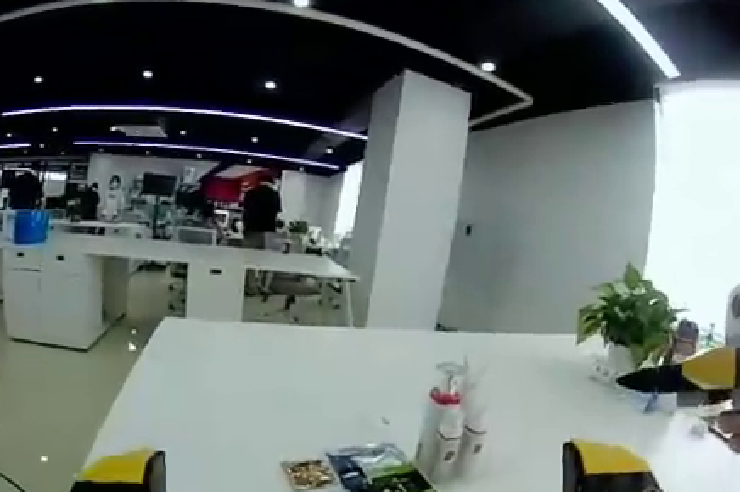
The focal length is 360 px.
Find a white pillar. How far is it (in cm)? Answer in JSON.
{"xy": [404, 223], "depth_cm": 286.8}
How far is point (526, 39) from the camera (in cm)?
204.4
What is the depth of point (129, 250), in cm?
226.6
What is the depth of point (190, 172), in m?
5.152
